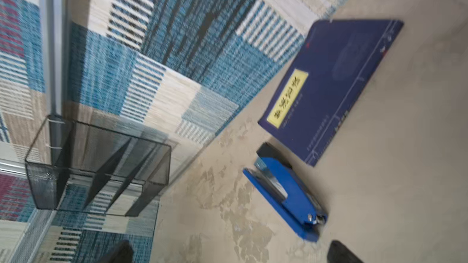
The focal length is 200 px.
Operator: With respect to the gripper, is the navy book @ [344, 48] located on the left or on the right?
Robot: right
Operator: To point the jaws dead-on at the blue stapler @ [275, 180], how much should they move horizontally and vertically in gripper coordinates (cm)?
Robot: right by 6.9 cm, down by 10.2 cm
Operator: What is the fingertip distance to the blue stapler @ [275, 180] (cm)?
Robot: approx. 20.9 cm
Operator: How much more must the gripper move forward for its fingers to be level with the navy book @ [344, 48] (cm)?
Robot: approx. 22.9 cm
